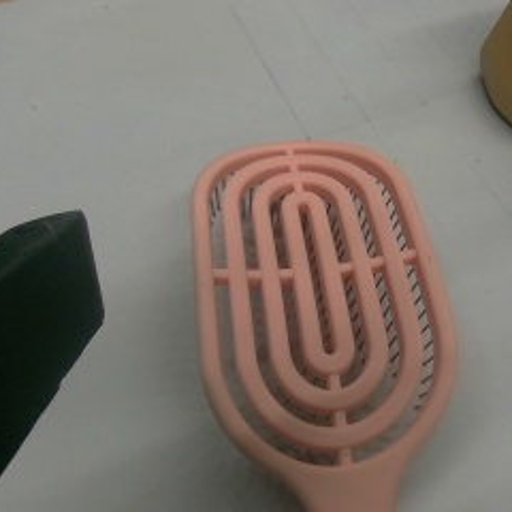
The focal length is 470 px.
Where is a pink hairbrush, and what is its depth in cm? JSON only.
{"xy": [329, 333], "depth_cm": 13.8}
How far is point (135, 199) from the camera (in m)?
0.193
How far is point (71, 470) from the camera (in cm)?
14.5
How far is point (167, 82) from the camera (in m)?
0.226
